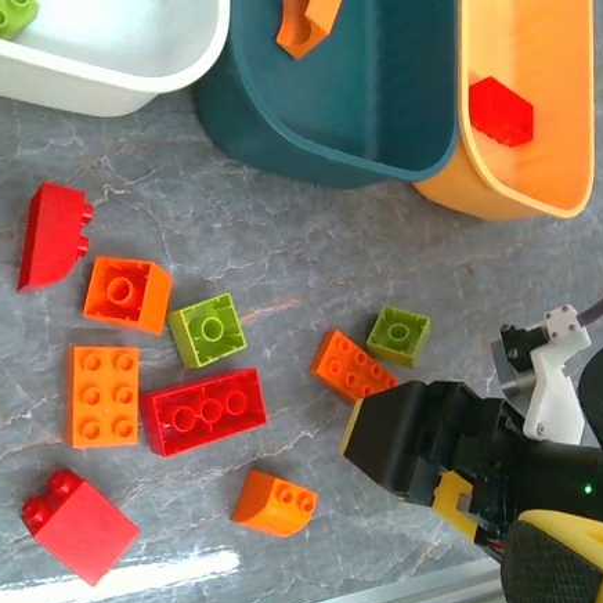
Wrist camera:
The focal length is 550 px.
### From the camera's view, which of right or left makes the statement 'the lime green lego located at (205,328) lies to the ___ of the large orange lego located at (103,374)' untrue?
left

### For someone facing the camera, would it be right to tell them the red lego located at (72,522) is on their left compared to the lime green lego located at (205,328)?
no

### Sliding the camera sideways to get the large orange lego located at (103,374) out of the shot quickest, which way should it move, left or right?
right

